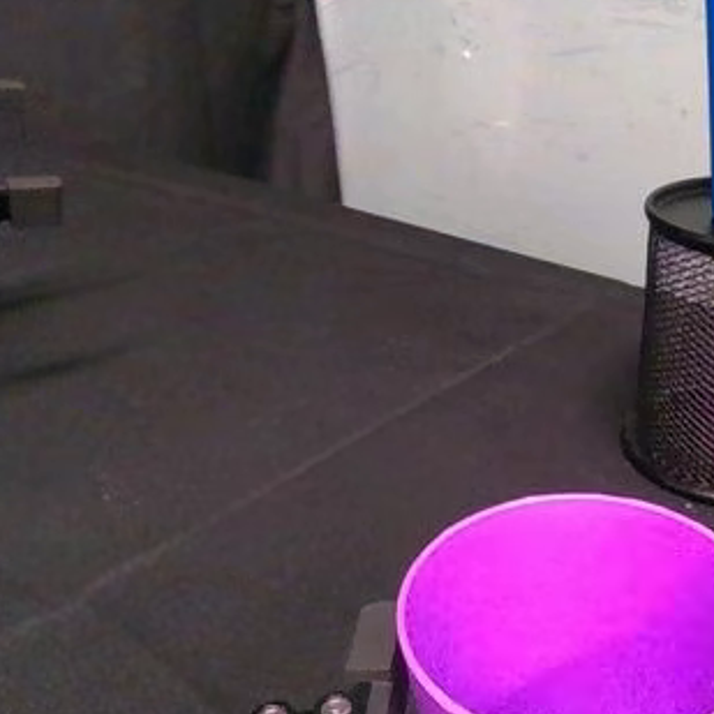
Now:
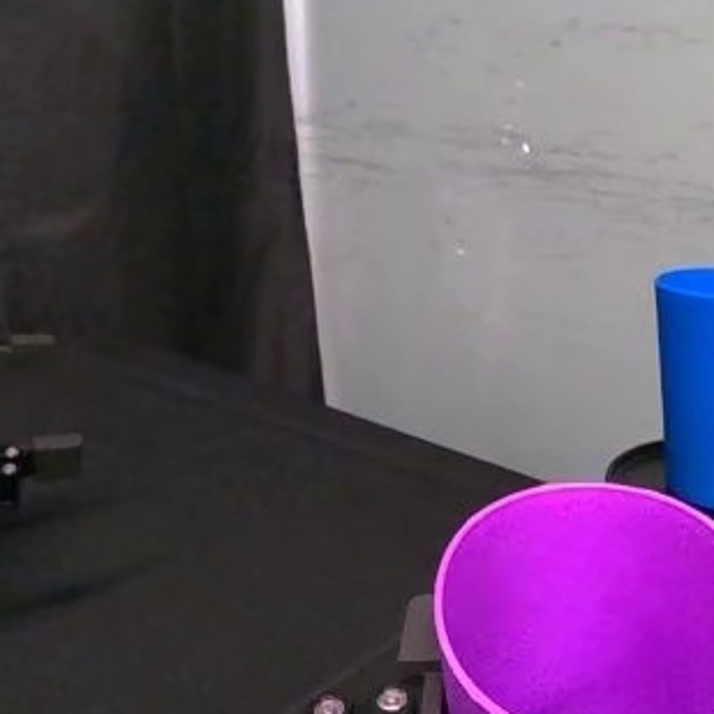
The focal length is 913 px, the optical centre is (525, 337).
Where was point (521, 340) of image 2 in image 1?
[532, 148]
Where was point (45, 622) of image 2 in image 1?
[39, 390]
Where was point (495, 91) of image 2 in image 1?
out of view
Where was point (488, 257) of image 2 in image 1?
[497, 58]
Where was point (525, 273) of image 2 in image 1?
[537, 74]
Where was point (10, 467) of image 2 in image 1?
out of view
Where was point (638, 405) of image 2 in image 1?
hidden
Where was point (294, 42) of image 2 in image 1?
out of view
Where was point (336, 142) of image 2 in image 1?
out of view
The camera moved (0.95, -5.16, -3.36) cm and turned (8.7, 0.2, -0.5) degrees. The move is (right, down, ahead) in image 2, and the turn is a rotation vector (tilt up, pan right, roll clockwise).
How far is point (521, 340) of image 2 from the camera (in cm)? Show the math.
Match in image 1: (532, 148)
Lens distortion: small
Corrected for the turn = (532, 148) rotated by (-8.7, -0.2, 0.5) degrees = (530, 289)
Disparity in y = 289 - 340 = -51 px
Pixels from centre = 289 - 337 = -48 px
Depth = (focal length * move down - pixels from centre * move ahead) / disparity = (913 * (-5.16) - (-48) * (-3.36)) / (-51) = (-4711.08 - 161.28) / (-51) = -4872.36 / (-51) = 95.5 cm
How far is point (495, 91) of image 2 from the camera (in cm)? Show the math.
Match in image 1: out of view, so can't triangulate
Depth by eye ≈ 89.4 cm
